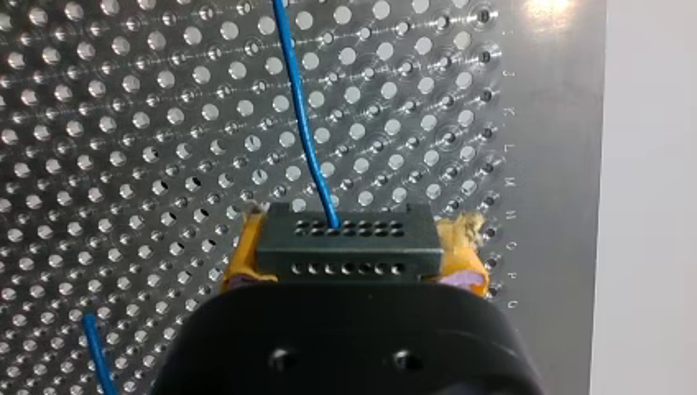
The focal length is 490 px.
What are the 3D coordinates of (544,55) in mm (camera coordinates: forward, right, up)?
(257, 103, 77)

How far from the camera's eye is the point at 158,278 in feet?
1.046

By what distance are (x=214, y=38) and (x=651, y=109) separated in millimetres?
241

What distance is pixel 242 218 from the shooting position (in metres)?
0.298

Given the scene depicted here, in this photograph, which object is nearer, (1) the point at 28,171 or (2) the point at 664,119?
(2) the point at 664,119

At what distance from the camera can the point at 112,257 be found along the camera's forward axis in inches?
12.33

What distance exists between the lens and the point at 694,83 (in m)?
0.268

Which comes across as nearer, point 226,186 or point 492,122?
point 492,122

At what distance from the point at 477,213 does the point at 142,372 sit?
0.252 metres

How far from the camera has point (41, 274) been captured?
0.318 meters

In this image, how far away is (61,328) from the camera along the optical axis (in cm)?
33.2

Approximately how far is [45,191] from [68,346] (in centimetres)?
11.2

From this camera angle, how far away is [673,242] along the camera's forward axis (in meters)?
0.301

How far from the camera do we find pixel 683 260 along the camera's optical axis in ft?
1.001

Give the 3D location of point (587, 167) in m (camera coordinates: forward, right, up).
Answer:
(0.277, 0.135, 0.020)

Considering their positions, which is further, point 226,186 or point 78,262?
point 78,262

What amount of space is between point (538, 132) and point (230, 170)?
0.175 meters
